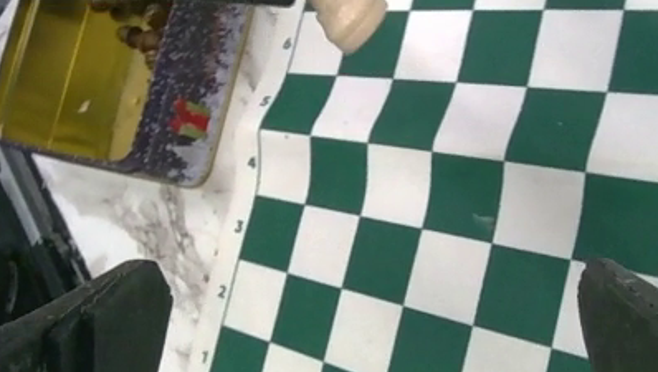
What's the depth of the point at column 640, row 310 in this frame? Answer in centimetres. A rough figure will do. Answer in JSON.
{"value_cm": 11}
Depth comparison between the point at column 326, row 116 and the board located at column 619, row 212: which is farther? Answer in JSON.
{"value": "point at column 326, row 116"}
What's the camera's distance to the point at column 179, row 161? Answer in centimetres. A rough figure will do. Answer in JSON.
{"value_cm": 42}
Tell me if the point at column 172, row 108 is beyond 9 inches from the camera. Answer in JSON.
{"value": true}
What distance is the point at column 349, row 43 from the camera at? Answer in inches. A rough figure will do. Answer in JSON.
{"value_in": 7}
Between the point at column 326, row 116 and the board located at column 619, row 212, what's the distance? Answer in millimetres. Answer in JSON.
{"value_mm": 164}
